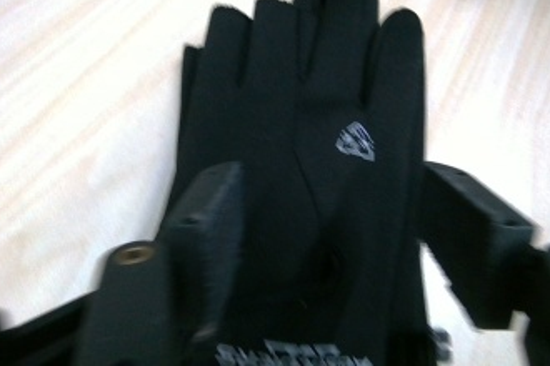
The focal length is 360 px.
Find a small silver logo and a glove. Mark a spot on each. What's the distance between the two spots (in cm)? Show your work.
Small silver logo: pixel (355, 143), depth ~ 14.2 cm
Glove: pixel (304, 102), depth ~ 14.8 cm
Difference across the image ~ 2.7 cm
Depth difference = 14.8 - 14.2 = 0.6 cm
Straight-line distance = sqrt(difference across the image**2 + depth difference**2) = sqrt(2.7**2 + 0.6**2) = 2.8 cm
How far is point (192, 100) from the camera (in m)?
0.155
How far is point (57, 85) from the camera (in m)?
0.164
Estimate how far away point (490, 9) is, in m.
0.216
